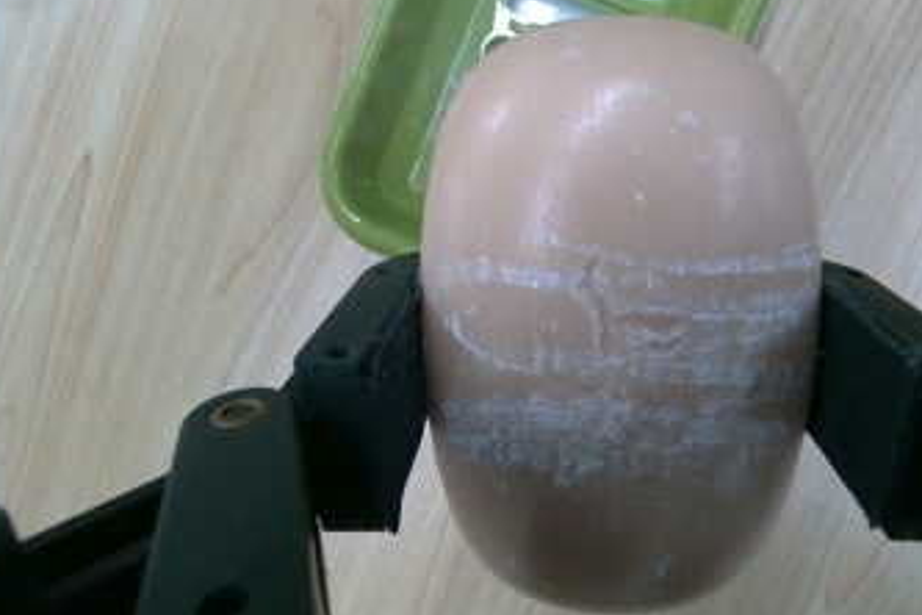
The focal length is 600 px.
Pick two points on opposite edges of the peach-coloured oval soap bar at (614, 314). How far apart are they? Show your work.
Real size ≈ 4.8 cm
Opposite edges: (425, 314), (815, 314)
Apparent size = 815 - 425 = 390 px
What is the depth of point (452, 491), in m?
0.083
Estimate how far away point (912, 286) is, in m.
0.184
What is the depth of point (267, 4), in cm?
18.7
